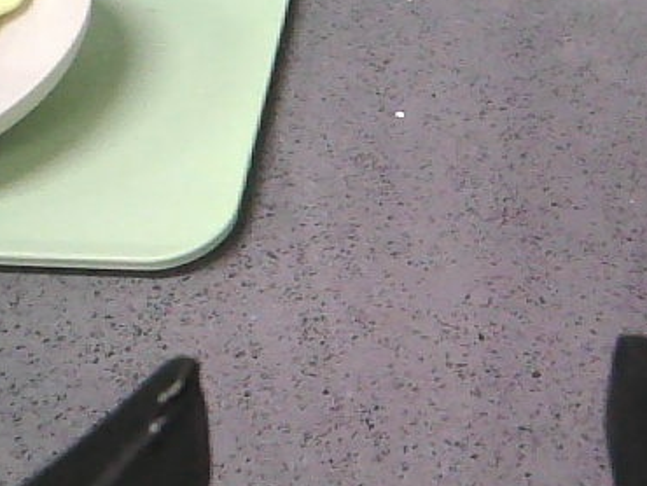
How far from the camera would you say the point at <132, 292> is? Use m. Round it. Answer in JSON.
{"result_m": 0.38}
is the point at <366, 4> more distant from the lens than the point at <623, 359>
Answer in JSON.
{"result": true}
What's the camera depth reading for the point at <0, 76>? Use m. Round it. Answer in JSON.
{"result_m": 0.48}
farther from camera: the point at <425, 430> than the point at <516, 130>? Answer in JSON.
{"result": false}
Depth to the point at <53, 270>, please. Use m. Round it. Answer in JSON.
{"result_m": 0.39}
